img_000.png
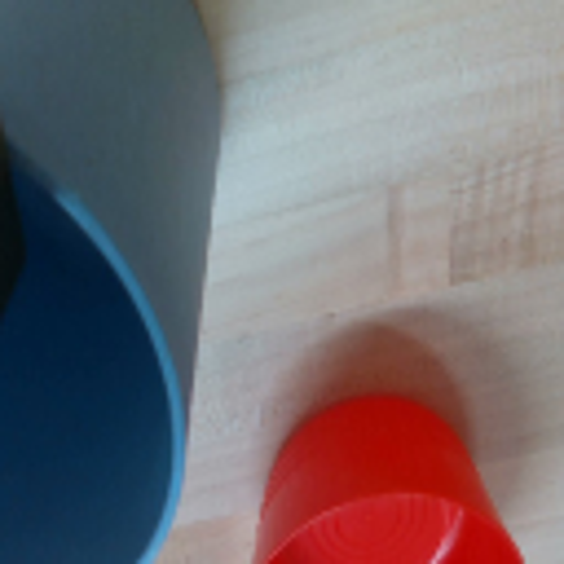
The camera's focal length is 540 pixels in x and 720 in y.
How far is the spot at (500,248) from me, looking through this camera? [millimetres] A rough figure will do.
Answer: About 203 mm.
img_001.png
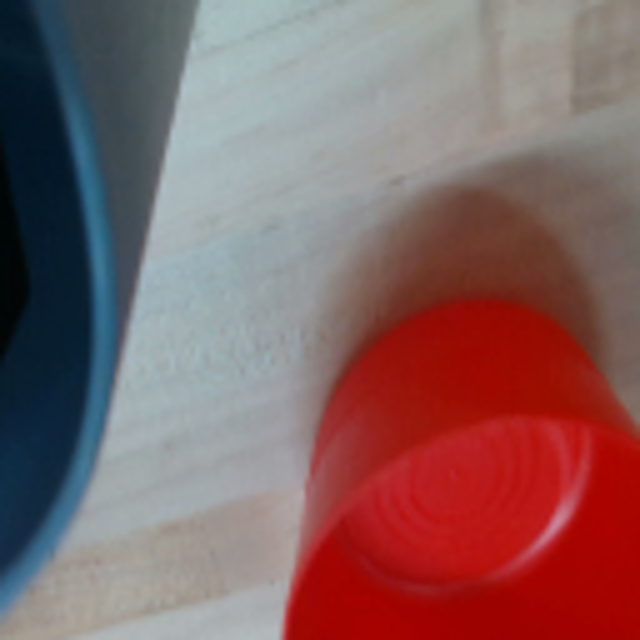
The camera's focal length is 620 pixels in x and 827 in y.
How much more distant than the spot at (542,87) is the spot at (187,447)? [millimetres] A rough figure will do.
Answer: About 43 mm.
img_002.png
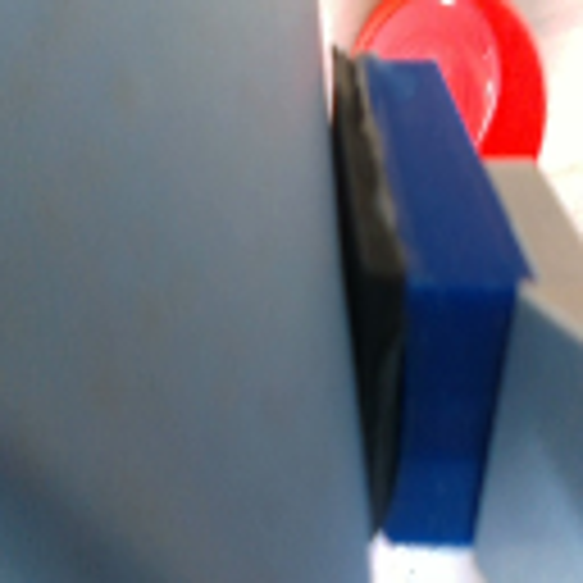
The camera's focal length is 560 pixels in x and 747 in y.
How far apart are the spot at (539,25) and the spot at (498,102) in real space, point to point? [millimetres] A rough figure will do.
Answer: About 38 mm.
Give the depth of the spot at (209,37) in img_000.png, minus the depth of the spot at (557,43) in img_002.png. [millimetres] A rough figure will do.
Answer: -156 mm.
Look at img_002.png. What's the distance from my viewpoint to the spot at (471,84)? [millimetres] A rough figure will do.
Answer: About 328 mm.
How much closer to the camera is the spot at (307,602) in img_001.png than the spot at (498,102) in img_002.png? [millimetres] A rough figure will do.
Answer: 142 mm.
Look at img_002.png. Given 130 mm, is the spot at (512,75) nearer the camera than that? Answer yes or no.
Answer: No.
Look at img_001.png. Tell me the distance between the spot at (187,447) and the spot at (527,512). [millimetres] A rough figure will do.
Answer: About 114 mm.
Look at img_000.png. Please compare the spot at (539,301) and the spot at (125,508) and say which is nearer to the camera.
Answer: The spot at (125,508).
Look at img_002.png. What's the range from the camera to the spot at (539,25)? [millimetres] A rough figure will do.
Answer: About 323 mm.
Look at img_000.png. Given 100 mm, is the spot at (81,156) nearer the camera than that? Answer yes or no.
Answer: Yes.
